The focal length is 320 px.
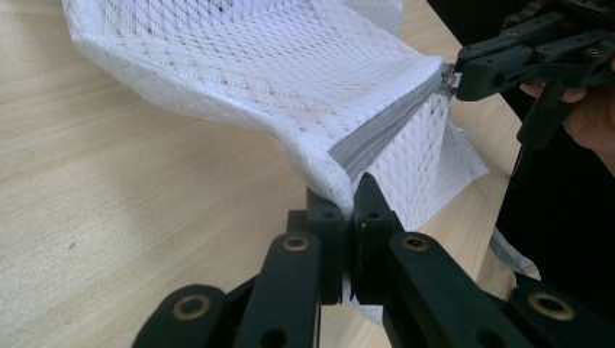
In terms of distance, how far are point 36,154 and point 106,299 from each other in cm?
5.9

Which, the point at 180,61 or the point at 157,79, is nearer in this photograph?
the point at 157,79

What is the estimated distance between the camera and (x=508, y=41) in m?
0.172

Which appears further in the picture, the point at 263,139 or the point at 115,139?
the point at 263,139

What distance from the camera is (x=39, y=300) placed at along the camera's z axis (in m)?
0.099

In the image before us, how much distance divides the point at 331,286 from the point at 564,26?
0.713 ft

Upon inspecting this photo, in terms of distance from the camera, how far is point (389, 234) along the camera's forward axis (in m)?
0.076

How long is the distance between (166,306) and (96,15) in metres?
0.118

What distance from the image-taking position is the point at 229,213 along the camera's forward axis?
0.488 ft

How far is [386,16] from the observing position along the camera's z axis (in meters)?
0.273

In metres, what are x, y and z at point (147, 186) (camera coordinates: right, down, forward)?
(-0.068, 0.005, 0.132)

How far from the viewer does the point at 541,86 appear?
208 mm

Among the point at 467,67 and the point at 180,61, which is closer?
the point at 180,61

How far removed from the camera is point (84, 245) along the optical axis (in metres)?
0.112

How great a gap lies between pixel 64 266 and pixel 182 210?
4.4 cm

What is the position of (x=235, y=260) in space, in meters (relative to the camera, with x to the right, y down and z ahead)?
(-0.032, 0.038, 0.141)

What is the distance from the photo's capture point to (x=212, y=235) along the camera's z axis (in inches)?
5.49
